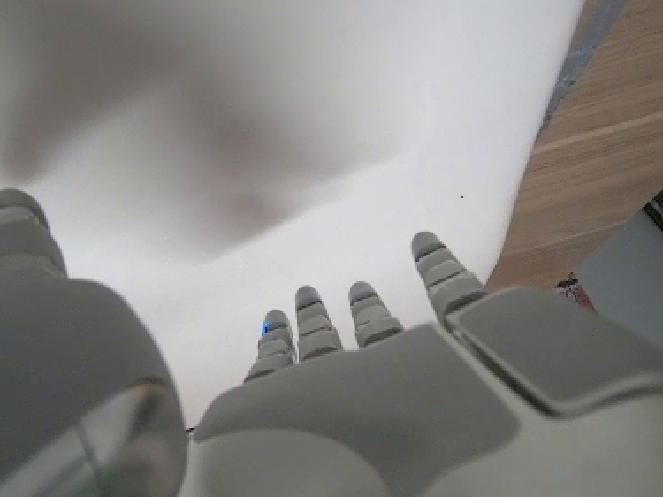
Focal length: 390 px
Of the spot at (x=586, y=119) and the spot at (x=527, y=214), the more remote from the camera is the spot at (x=527, y=214).
In this photo, of the spot at (x=651, y=23) and the spot at (x=662, y=89), the one closer to the camera is the spot at (x=651, y=23).
The range from the camera to the spot at (x=639, y=126) is 14.2 inches.
In this image, the depth of the spot at (x=587, y=27) is roughly 10.0 inches.
From the lens, the spot at (x=570, y=158) is about 14.3 inches away.
